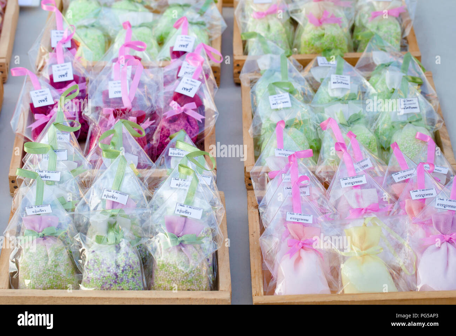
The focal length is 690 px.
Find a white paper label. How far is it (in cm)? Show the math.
Pixel: (188, 211)
Edges: (175, 208), (202, 214)
Size in the image = √((202 - 175)² + (214 - 208)²) = 28 px
Physical size ≈ 3.6 cm
Depth = focal length · physical size / size in the image = 690 · 3.6 / 28 = 88.7 cm
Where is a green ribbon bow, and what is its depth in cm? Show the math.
Pixel: (181, 240)
Edges: (162, 243), (202, 238)
Size in the image = √((202 - 162)² + (243 - 238)²) = 40 px
Physical size ≈ 5.3 cm
Depth = focal length · physical size / size in the image = 690 · 5.3 / 40 = 91.4 cm
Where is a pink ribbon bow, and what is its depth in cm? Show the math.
Pixel: (183, 110)
Edges: (165, 112), (205, 117)
Size in the image = √((205 - 165)² + (117 - 112)²) = 40 px
Physical size ≈ 6.2 cm
Depth = focal length · physical size / size in the image = 690 · 6.2 / 40 = 107.0 cm
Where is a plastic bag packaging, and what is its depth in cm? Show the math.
Pixel: (295, 245)
Edges: (291, 164), (298, 293)
Size in the image = √((298 - 291)² + (293 - 164)²) = 129 px
Physical size ≈ 17.4 cm
Depth = focal length · physical size / size in the image = 690 · 17.4 / 129 = 93.1 cm
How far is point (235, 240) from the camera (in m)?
1.049
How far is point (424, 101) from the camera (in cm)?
114.0
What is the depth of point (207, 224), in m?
0.930
